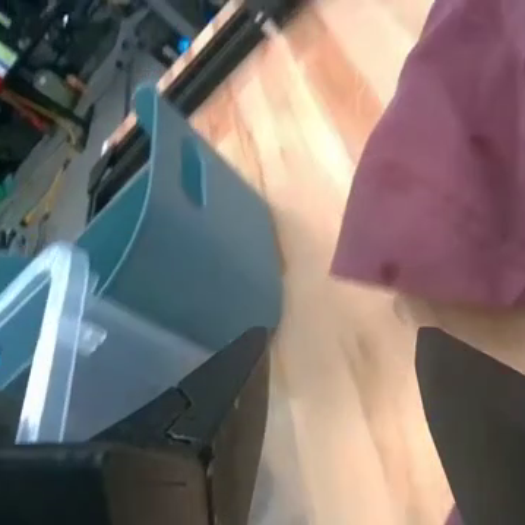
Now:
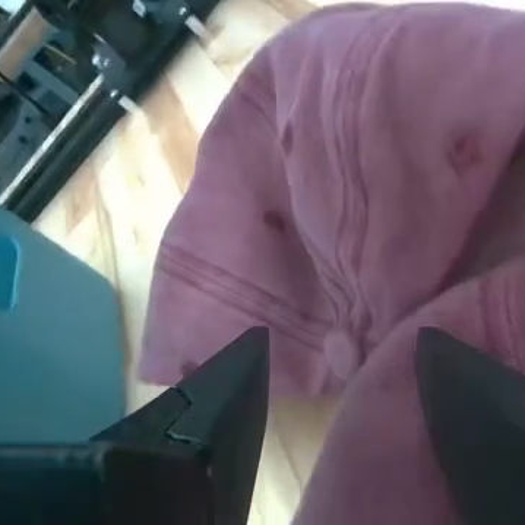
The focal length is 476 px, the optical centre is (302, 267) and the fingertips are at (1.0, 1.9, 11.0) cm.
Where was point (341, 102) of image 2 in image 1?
out of view
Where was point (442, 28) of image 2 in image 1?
out of view
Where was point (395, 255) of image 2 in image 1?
out of view
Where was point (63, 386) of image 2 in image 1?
[241, 281]
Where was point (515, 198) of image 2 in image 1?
out of view
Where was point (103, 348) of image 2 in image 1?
[263, 255]
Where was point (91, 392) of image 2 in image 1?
[258, 291]
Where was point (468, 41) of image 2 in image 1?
out of view
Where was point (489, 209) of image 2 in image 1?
out of view
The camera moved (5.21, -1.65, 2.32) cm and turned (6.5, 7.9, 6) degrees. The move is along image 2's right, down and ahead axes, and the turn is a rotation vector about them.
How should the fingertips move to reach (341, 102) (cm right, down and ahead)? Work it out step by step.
Same point in image 1: out of view, so can't triangulate
Depth by eye ≈ 12.9 cm
Right of the camera = (x − centre x) × depth ÷ focal length = (341 − 302) × 12.9 ÷ 476 = 1.1 cm
Down from the camera = (y − centre y) × depth ÷ focal length = (102 − 267) × 12.9 ÷ 476 = -4.5 cm
From the fingertips = (right, down, depth) − fingertips = (1.1, -4.5, 12.9) − (1.0, 1.9, 11.0) = (0.1, -6.4, 1.9) cm
If I closed now, would that point be between the fingertips? no
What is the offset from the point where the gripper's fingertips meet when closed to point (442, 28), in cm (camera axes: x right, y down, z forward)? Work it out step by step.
Same point in image 1: out of view, so can't triangulate
Depth by eye ≈ 11.6 cm
Right of the camera = (x − centre x) × depth ÷ focal length = (442 − 302) × 11.6 ÷ 476 = 3.4 cm
Down from the camera = (y − centre y) × depth ÷ focal length = (28 − 267) × 11.6 ÷ 476 = -5.8 cm
From the fingertips = (right, down, depth) − fingertips = (3.4, -5.8, 11.6) − (1.0, 1.9, 11.0) = (2.4, -7.7, 0.6) cm
If I closed now, would that point be between the fingertips? no
